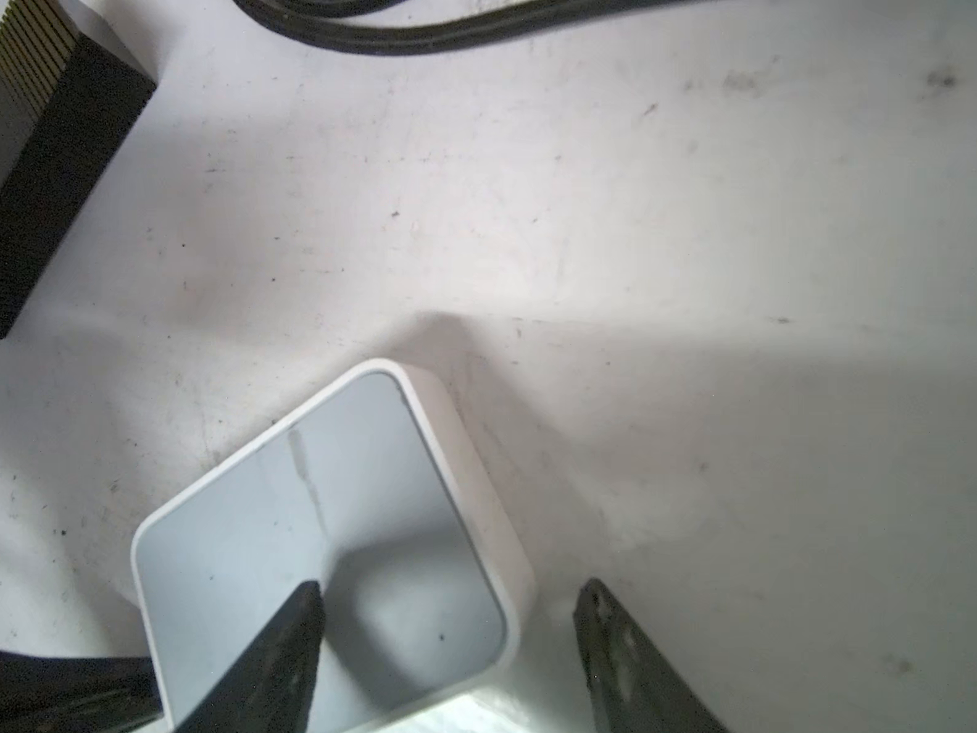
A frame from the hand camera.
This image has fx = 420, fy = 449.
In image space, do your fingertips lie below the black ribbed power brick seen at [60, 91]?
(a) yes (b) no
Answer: a
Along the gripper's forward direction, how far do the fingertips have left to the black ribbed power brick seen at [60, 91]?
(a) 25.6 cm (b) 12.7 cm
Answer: b
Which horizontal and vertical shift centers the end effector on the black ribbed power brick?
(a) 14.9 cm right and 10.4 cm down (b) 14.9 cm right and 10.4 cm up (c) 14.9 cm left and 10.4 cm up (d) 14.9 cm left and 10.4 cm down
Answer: c
